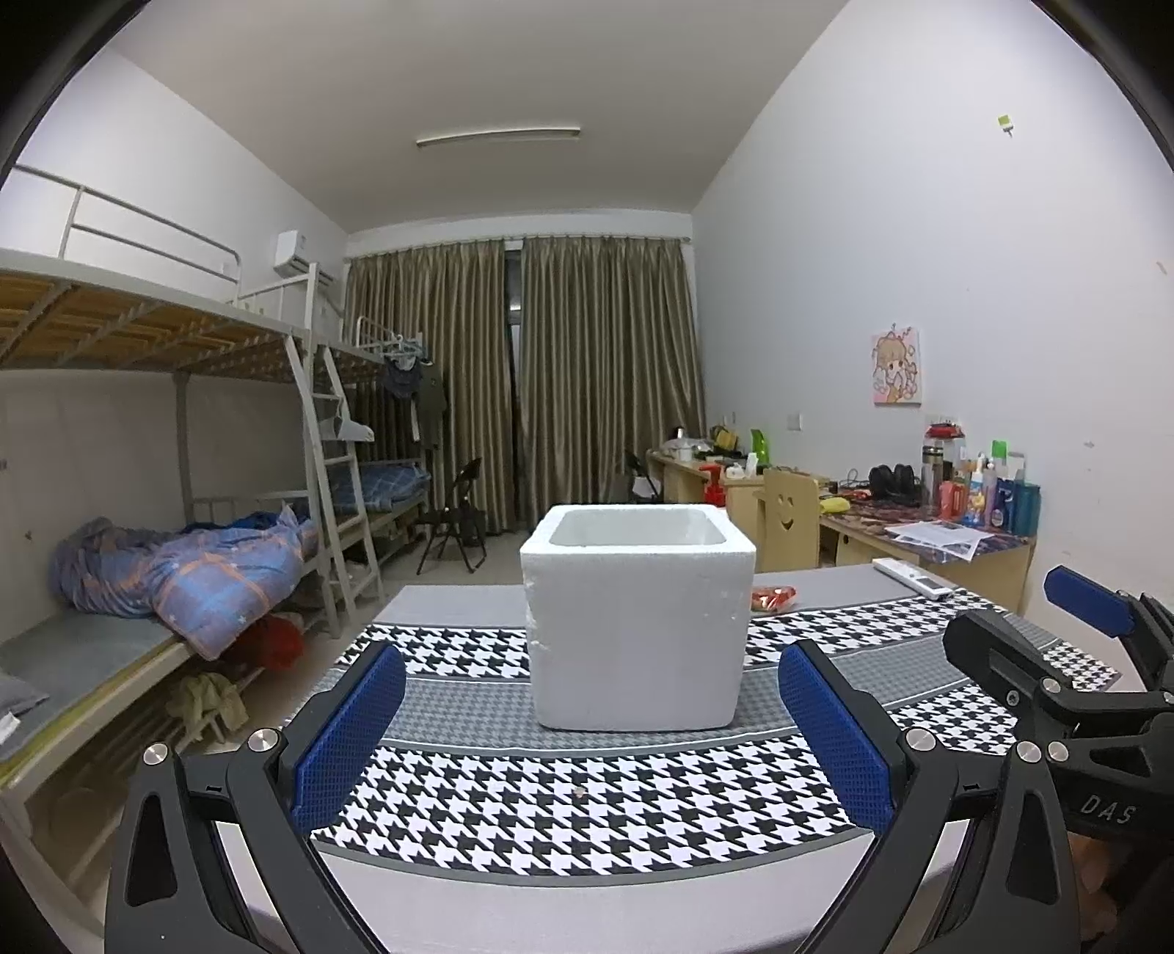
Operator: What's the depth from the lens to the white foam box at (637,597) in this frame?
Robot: approximately 32.3 centimeters
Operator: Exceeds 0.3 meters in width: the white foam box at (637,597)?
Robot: no
